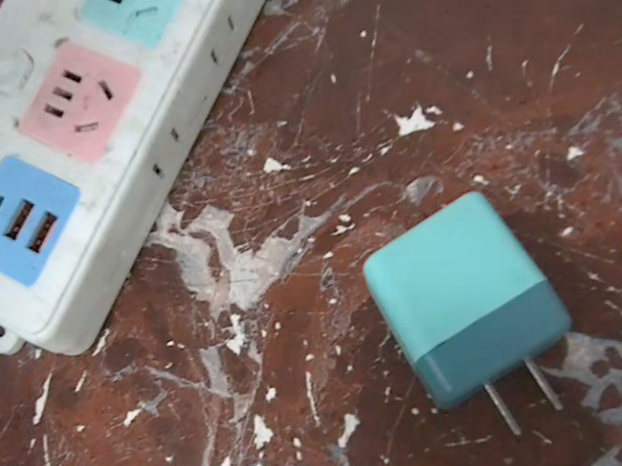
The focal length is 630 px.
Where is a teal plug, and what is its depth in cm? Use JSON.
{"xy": [469, 304], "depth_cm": 17.4}
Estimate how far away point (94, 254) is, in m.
0.202
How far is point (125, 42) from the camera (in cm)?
21.1
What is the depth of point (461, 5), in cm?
22.0
